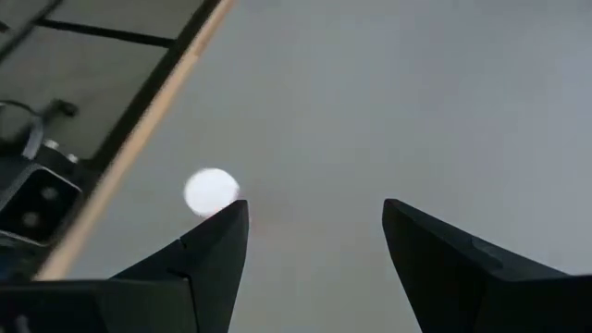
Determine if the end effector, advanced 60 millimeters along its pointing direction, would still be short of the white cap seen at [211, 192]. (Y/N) N.
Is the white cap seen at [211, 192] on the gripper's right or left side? left
